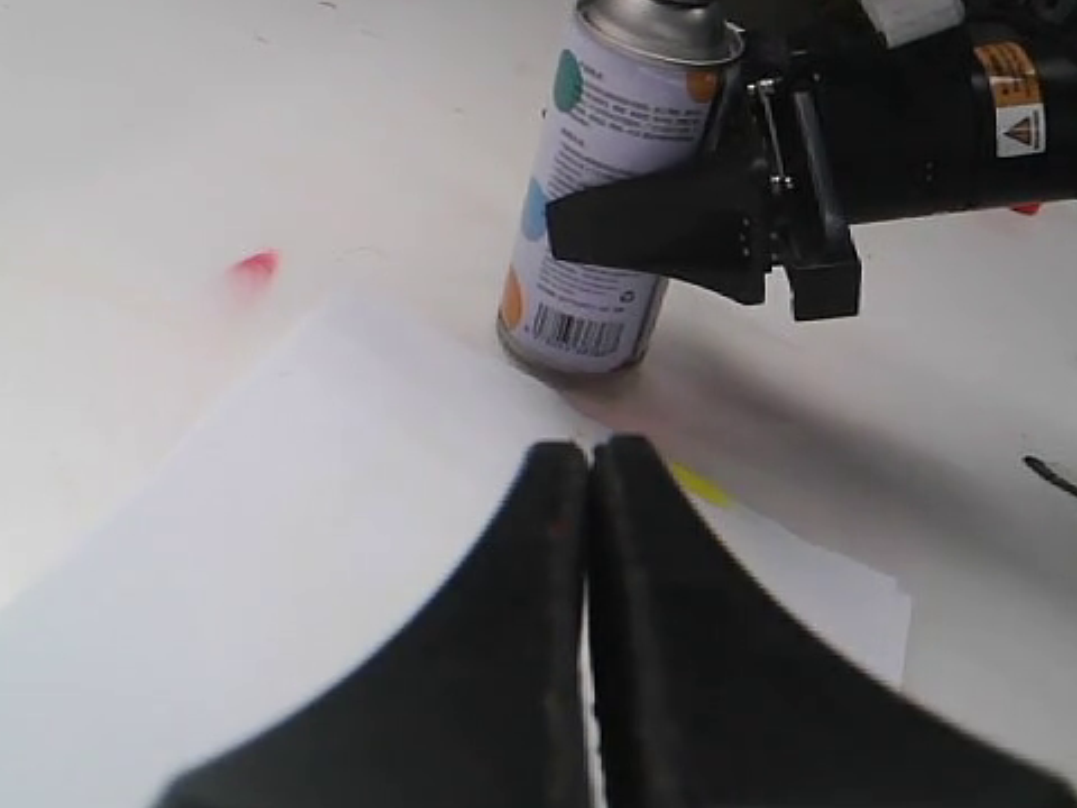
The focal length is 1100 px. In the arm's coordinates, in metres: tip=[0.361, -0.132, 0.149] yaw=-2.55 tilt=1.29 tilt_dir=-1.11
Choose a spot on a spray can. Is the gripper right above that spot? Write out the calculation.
Spray can: at (645, 72)
Spot straight below the gripper: below the image
Offset right in the image ≈ 0.040 m
Offset up in the image ≈ 0.219 m
Image right, in the arm's axes = (cos(yaw), sin(yaw)) = (cos(-2.55), sin(-2.55)) = (-0.830, -0.558)
Image up, in the arm's axes = (-sin(yaw), cos(yaw)) = (0.558, -0.830)
Move = offset right × image right + offset up × image up = 0.040 × (-0.830, -0.558) + 0.219 × (0.558, -0.830) = (0.089, -0.204) m
Target = tip + move = (0.361, -0.132) + (0.089, -0.204) = (0.450, -0.336) m
Length of the move = √(0.089² + (-0.204)²) = 0.223 m
Lined up (within 0.02 m)? 0.223 ≥ 0.02, so no
